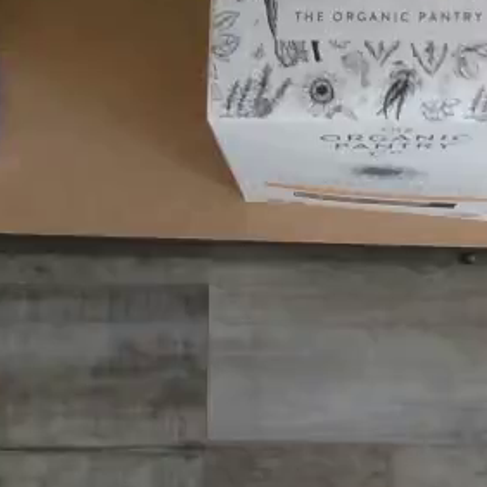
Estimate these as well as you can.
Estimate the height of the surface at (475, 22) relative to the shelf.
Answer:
About 18.8 centimeters.
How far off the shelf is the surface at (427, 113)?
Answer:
About 18.1 centimeters.
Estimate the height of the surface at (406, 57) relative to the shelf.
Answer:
About 18.5 centimeters.
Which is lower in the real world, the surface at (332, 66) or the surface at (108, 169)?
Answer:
The surface at (108, 169).
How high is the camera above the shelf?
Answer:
About 48.8 centimeters.
